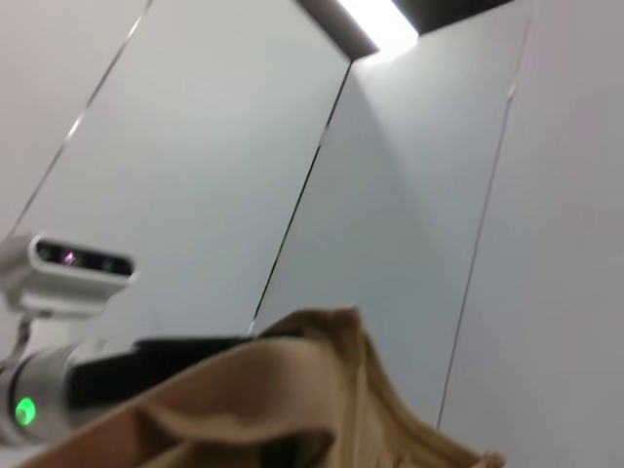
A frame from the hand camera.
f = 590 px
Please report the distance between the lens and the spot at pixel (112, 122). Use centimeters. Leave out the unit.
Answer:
86.4
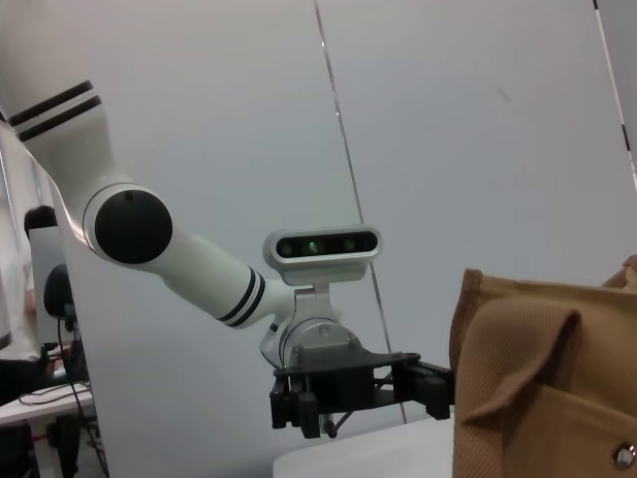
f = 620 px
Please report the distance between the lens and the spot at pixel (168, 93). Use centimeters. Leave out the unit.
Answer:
90.2
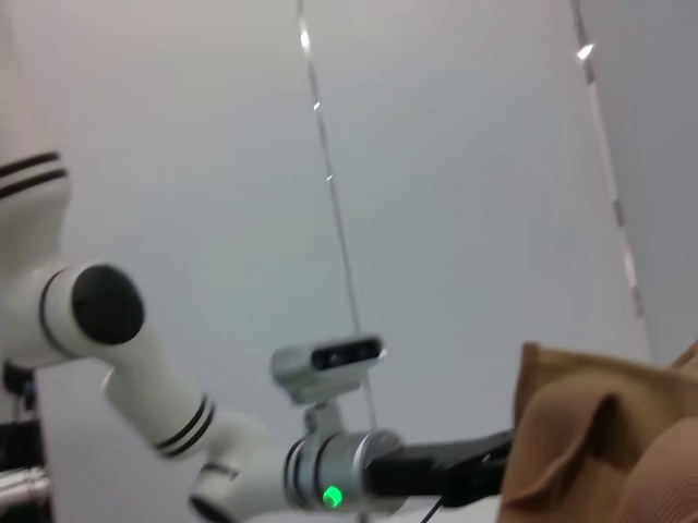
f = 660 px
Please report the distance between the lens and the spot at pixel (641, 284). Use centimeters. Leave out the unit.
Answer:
106.4
